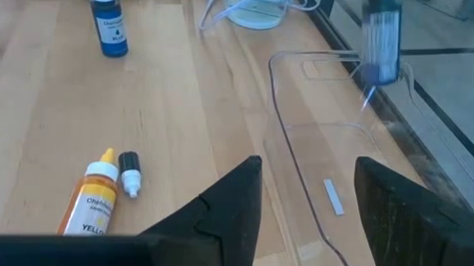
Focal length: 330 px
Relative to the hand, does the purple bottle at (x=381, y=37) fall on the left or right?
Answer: That's right.
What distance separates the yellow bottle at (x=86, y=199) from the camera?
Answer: Maybe 26.9 cm.
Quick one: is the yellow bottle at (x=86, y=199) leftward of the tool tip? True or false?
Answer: true
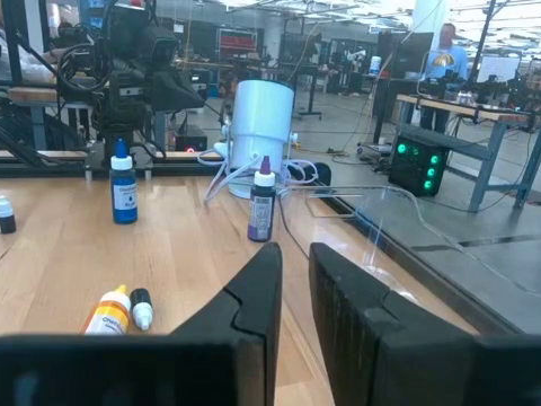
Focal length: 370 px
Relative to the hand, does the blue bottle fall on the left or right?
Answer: That's left.
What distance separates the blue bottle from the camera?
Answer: Maybe 50.4 cm.
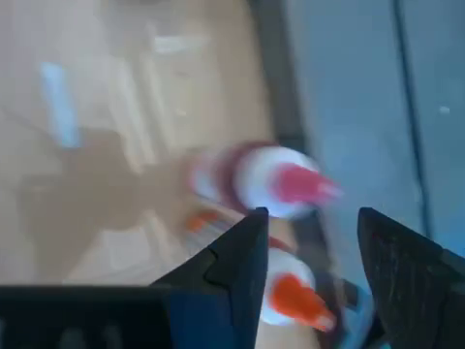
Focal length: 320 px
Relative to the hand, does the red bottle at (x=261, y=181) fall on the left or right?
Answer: That's left.
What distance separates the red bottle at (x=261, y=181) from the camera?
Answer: Maybe 14.6 cm.
